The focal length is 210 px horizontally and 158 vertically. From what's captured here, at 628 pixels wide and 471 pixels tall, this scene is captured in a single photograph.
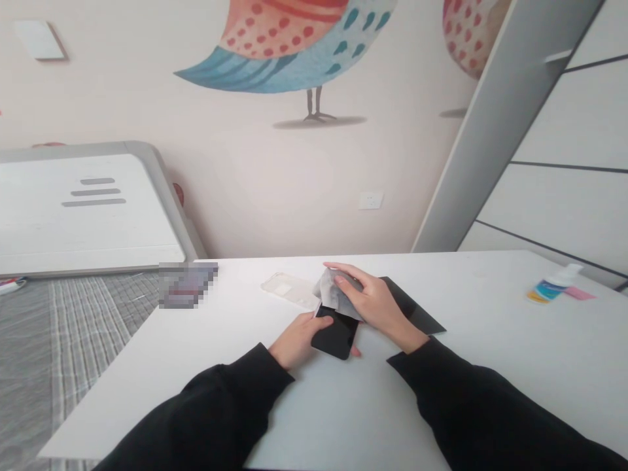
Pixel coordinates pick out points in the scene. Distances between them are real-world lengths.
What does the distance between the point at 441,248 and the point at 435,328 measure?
0.696 metres

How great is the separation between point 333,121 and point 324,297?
74.1 cm

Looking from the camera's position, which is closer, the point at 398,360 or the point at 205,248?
the point at 398,360

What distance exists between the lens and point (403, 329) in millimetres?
280

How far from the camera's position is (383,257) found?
597 mm

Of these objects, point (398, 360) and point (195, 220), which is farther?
point (195, 220)

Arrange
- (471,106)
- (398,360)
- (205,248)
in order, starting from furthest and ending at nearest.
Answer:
(205,248), (471,106), (398,360)

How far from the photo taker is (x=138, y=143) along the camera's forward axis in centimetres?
53.0

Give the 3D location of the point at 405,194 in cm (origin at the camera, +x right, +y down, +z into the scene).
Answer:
(36.5, -22.1, 92.8)

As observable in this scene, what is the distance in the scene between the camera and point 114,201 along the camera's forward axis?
0.573 metres

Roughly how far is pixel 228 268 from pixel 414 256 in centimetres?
49.9

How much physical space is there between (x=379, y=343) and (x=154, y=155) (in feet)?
2.692

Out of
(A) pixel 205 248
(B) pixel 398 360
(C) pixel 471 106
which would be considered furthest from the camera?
(A) pixel 205 248

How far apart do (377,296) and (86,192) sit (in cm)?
89.3

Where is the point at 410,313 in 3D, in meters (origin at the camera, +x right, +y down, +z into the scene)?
(0.170, 0.187, 0.402)

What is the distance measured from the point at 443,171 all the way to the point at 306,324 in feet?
2.946

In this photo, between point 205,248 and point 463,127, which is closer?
point 463,127

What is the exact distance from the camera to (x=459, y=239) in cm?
90.4

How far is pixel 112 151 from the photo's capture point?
521 millimetres

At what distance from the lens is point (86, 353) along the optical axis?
43.2 centimetres

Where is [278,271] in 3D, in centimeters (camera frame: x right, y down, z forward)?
(-9.0, 12.1, 51.4)

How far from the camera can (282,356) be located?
24.1cm

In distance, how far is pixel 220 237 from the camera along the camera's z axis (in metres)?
0.886
